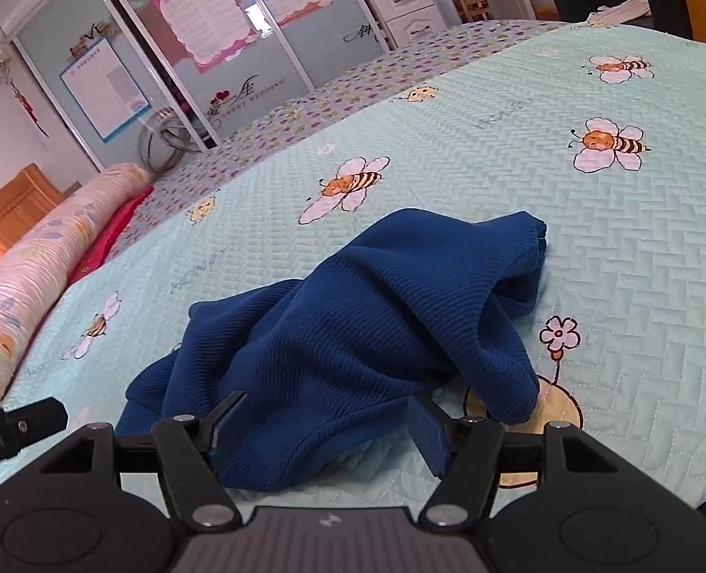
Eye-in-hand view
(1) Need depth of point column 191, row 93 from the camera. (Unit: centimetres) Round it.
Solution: 210 cm.
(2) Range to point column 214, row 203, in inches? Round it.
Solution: It's 34 in away.
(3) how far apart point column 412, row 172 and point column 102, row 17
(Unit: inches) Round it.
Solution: Looks like 97 in.
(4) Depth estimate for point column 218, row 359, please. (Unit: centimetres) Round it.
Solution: That's 32 cm.
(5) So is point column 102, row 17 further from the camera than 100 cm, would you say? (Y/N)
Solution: Y.
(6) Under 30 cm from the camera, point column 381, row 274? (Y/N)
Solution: Y.
